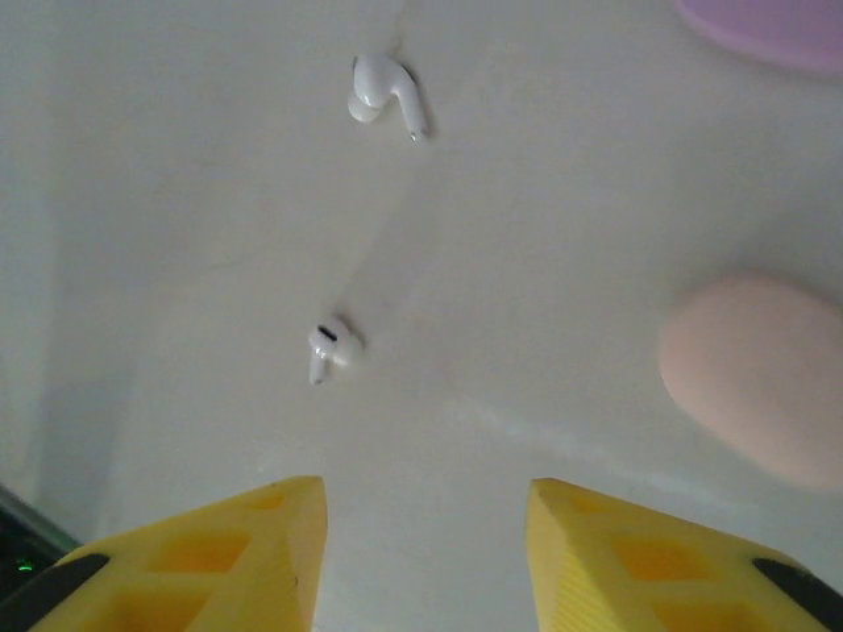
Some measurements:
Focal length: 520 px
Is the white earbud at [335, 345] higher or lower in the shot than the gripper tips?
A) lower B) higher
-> B
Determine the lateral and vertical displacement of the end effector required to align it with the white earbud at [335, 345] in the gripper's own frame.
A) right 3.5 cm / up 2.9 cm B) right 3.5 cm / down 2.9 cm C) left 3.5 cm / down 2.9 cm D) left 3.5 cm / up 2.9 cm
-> C
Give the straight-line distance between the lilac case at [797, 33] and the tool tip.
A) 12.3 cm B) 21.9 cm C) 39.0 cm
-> A
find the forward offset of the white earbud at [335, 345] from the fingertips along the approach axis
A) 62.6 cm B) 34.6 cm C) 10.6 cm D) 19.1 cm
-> C
